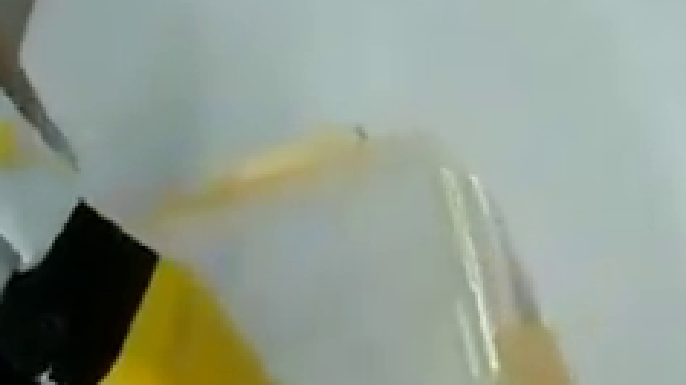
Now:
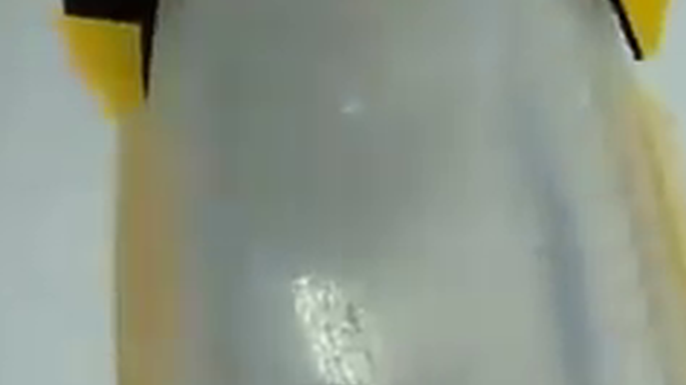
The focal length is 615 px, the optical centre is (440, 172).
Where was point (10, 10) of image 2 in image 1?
hidden
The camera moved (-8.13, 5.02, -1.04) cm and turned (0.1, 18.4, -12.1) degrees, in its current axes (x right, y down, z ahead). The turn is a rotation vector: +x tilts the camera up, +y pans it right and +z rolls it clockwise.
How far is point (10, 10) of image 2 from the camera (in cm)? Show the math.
In image 1: hidden, so can't triangulate
Depth ~ 20.4 cm
